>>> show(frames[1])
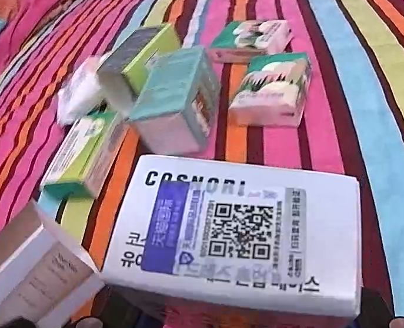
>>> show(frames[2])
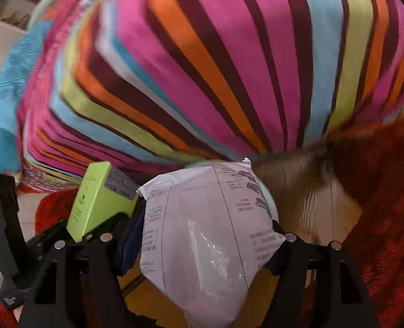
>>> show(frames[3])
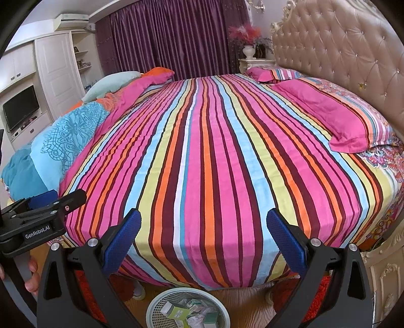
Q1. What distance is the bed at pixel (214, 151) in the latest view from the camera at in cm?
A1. In camera coordinates, the bed at pixel (214, 151) in the latest view has a depth of 39.5 centimeters.

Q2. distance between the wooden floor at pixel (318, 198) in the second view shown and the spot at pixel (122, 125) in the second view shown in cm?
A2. Measured in 3D, the distance from the wooden floor at pixel (318, 198) in the second view shown to the spot at pixel (122, 125) in the second view shown is 51.2 centimeters.

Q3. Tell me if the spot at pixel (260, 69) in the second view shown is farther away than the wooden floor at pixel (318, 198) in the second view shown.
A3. Nope

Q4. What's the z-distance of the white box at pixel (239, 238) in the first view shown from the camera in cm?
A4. The distance from the camera to the white box at pixel (239, 238) in the first view shown comes out to 6.4 centimeters.

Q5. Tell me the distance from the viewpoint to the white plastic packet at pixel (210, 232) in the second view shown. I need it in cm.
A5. The camera is separated from the white plastic packet at pixel (210, 232) in the second view shown by 7.1 centimeters.

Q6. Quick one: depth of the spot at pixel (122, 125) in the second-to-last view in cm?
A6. Measured from the camera, the spot at pixel (122, 125) in the second-to-last view is 17.2 centimeters away.

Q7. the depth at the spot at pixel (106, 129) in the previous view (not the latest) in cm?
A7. From where the picture was taken, the spot at pixel (106, 129) in the previous view (not the latest) is about 17.7 centimeters away.

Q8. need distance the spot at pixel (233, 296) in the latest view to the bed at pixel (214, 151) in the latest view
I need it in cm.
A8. The bed at pixel (214, 151) in the latest view lies at a distance from the spot at pixel (233, 296) in the latest view of about 58.8 centimeters.

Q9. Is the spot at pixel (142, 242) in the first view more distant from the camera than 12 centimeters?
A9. Nope

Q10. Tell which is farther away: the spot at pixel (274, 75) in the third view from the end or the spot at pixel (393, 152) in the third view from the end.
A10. Comparing how far the spot at pixel (274, 75) in the third view from the end and the spot at pixel (393, 152) in the third view from the end are from the camera, the farther is the spot at pixel (274, 75) in the third view from the end.

